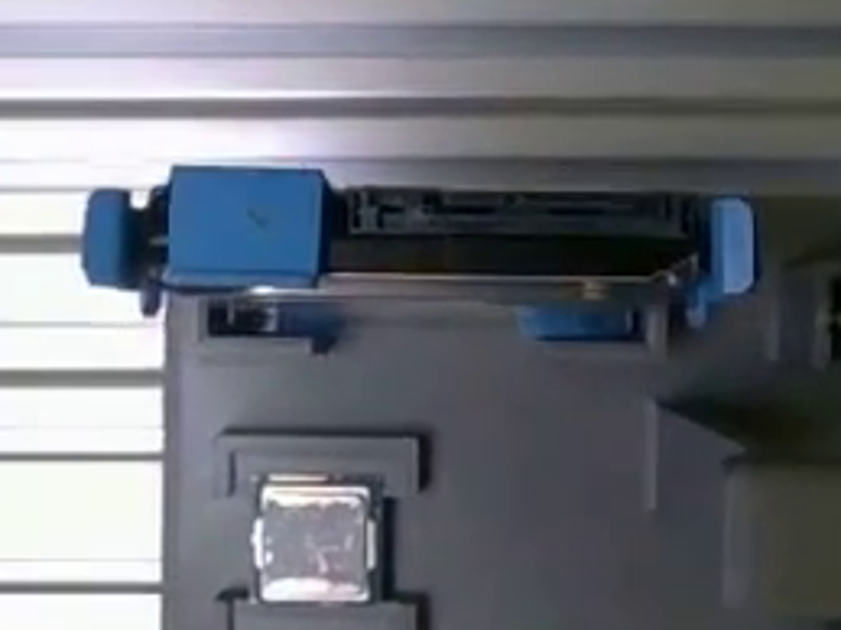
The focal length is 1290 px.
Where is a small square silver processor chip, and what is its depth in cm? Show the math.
Pixel: (313, 527)
Opposite edges: (254, 540), (375, 540)
Size in pixels = 375 - 254 = 121 px
True size ≈ 3.4 cm
Depth = focal length · true size / size in pixels = 1290 · 3.4 / 121 = 36.2 cm
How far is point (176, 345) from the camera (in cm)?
36.9
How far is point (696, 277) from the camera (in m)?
0.23
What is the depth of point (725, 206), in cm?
21.4
